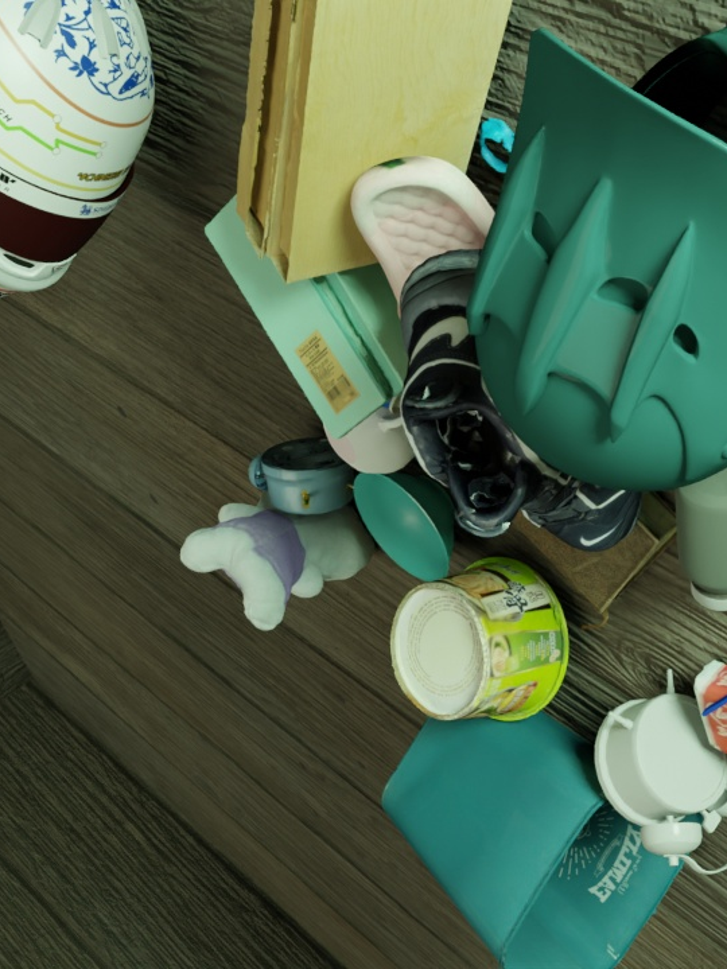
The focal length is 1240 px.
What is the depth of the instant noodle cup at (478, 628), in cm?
107.4
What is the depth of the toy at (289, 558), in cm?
121.8
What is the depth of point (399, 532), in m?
1.105
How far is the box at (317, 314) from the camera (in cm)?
90.1
